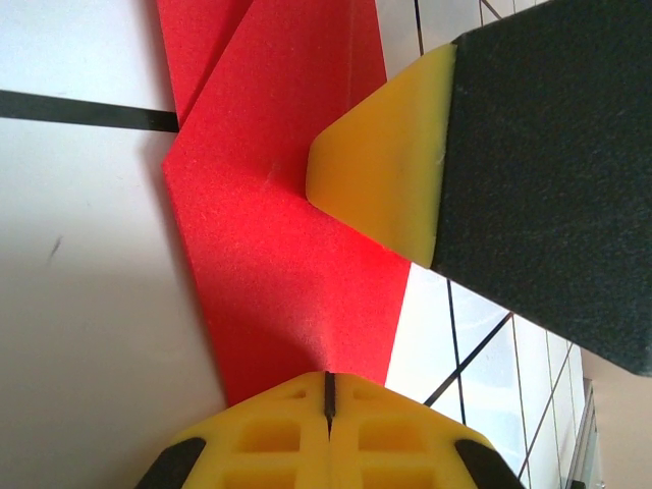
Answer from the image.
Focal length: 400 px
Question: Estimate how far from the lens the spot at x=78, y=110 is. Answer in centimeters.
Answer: 6.5 cm

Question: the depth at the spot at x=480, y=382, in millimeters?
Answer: 205 mm

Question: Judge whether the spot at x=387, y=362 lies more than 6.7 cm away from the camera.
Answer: Yep

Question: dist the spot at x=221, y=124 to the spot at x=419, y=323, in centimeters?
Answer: 10.7 cm

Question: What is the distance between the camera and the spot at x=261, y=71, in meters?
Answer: 0.096 m

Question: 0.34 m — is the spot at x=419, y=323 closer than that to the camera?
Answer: Yep

